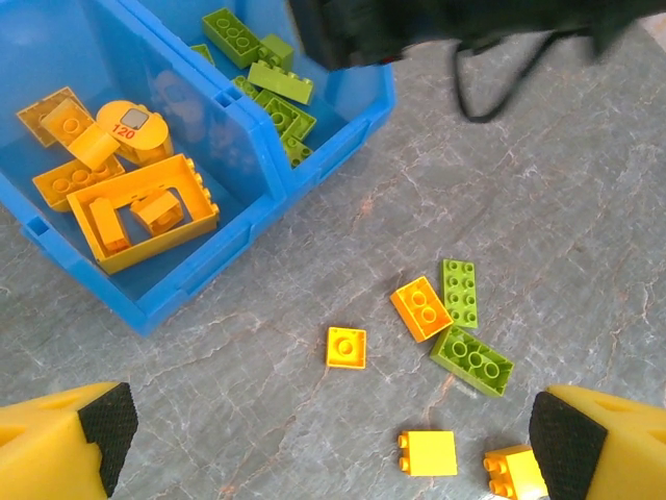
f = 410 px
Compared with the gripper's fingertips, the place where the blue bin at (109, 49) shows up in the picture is higher.
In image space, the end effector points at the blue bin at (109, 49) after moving up.
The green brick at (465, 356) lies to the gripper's right.
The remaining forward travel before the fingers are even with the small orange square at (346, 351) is 20.2 centimeters.
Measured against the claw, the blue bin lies left.
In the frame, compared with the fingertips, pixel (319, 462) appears lower.
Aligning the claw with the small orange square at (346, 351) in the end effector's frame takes 1.1 centimeters right and 15.2 centimeters down.
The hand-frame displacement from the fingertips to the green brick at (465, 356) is 11.3 centimeters right, 16.2 centimeters down and 20.8 centimeters forward.
